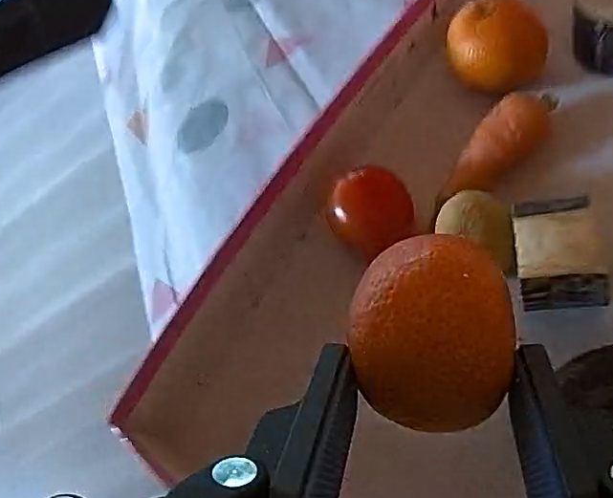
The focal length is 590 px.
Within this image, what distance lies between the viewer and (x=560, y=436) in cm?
7.9

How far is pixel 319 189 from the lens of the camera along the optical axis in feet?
0.734

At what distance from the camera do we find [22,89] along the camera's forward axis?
157.3 centimetres

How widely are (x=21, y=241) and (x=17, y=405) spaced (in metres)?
0.378

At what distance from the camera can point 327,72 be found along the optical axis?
26.8 cm

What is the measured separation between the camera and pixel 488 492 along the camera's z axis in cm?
15.5

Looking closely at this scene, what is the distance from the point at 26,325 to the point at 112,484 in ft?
1.306

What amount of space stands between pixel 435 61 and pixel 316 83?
0.189 ft

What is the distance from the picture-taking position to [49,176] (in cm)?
127.2

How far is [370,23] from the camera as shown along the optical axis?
0.276 metres

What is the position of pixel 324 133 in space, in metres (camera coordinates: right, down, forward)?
(0.006, -0.043, 0.215)

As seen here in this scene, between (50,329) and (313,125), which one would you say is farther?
(50,329)

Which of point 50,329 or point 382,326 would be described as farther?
point 50,329

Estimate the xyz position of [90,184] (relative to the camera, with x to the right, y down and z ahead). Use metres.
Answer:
(-0.463, -0.126, 1.188)

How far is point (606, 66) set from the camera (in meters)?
0.200

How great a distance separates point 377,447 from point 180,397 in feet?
0.239

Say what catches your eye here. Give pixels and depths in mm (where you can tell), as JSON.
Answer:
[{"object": "glossy red tomato", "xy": [370, 209], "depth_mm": 191}, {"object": "small tan block", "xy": [559, 254], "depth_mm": 150}, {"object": "small tapered orange carrot", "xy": [499, 138], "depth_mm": 190}, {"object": "small yellow-green fruit", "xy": [475, 221]}, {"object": "shallow pink-rimmed cardboard tray", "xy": [292, 147]}]

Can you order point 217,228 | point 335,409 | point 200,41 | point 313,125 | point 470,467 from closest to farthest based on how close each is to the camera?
point 335,409 < point 470,467 < point 313,125 < point 217,228 < point 200,41
